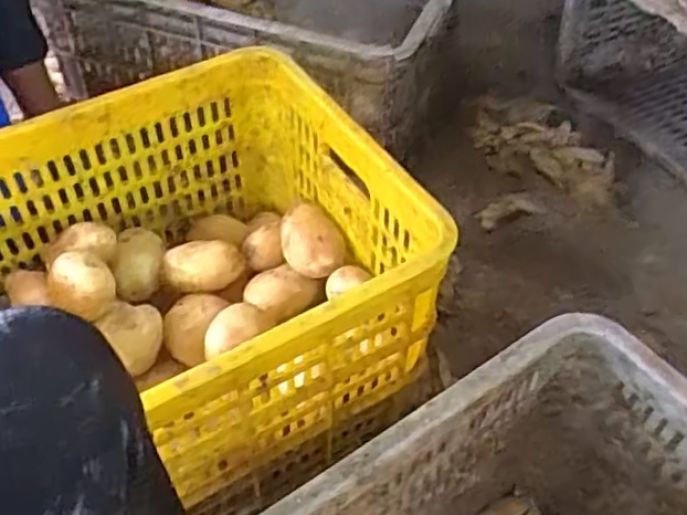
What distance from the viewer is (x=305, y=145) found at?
819 millimetres

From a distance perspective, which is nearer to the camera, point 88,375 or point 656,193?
point 88,375

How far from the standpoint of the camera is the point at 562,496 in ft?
2.410

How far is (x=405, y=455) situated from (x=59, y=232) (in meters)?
0.475

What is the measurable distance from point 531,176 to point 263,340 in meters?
0.750

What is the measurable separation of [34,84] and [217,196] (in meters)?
0.310

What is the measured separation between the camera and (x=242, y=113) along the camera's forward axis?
0.857 meters

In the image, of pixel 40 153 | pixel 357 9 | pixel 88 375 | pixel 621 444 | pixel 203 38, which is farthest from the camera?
pixel 357 9

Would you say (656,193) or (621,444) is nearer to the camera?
(621,444)

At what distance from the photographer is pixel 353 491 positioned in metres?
0.479

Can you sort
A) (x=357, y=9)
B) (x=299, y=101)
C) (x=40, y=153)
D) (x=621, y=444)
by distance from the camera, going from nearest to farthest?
(x=621, y=444) < (x=40, y=153) < (x=299, y=101) < (x=357, y=9)

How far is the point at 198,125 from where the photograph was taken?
0.831 meters

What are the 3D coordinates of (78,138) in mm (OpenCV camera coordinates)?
(-265, -119, 733)

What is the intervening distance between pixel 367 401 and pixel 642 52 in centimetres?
98.4

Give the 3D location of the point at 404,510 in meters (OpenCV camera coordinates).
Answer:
(0.048, 0.196, 0.569)

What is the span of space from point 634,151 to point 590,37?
26.5cm

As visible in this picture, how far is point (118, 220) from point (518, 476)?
0.515 metres

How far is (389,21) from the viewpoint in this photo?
4.383ft

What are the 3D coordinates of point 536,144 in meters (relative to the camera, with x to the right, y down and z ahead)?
(0.307, -0.180, 1.165)

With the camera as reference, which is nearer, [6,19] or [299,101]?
[299,101]

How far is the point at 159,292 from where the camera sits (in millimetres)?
793

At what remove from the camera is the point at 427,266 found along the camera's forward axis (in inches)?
23.56

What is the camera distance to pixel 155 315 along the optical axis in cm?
73.5
